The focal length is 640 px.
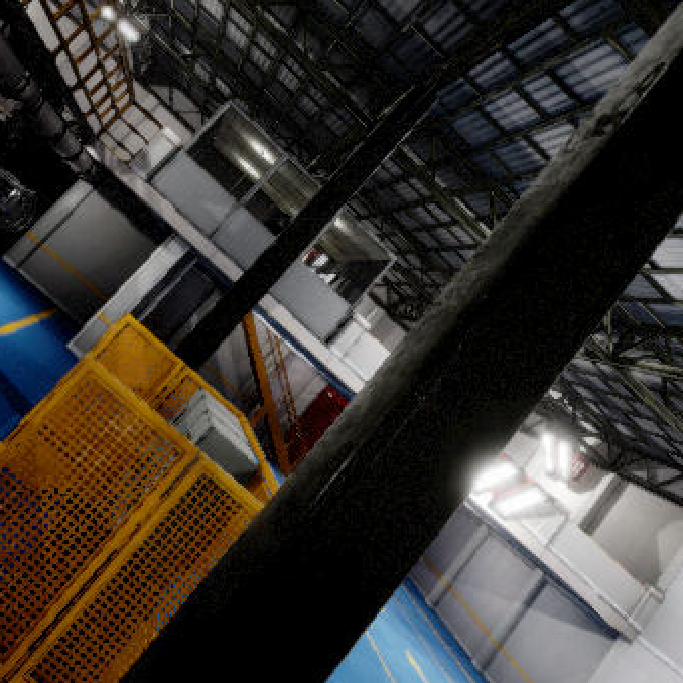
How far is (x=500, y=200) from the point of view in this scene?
14389 millimetres

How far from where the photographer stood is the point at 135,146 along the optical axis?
85.9 feet

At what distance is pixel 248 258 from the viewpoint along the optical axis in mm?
16092

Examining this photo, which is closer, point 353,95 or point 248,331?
point 353,95

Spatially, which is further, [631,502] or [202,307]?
[202,307]

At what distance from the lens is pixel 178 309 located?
90.3 feet

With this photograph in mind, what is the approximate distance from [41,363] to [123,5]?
11.9m

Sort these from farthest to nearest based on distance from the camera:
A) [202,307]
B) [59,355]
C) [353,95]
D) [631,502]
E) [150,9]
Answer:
1. [202,307]
2. [631,502]
3. [150,9]
4. [353,95]
5. [59,355]

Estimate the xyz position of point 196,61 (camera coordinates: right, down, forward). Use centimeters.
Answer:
(-524, -1010, 2149)

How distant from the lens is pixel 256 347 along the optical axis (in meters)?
25.8

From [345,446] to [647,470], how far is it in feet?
77.5

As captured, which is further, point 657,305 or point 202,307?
point 202,307

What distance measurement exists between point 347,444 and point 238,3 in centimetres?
1244

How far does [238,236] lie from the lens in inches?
628

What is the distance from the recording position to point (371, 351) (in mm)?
17253

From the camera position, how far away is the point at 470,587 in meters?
26.8

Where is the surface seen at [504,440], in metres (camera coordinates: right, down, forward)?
(0.58, 0.33, 2.51)

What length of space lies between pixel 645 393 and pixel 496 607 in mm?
12441

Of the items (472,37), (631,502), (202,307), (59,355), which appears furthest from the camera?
(202,307)

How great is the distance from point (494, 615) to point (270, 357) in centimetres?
1268

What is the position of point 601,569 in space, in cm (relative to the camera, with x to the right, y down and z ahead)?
(705, 600, 1971)

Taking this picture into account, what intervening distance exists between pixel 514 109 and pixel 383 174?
750 cm

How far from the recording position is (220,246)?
15865 millimetres
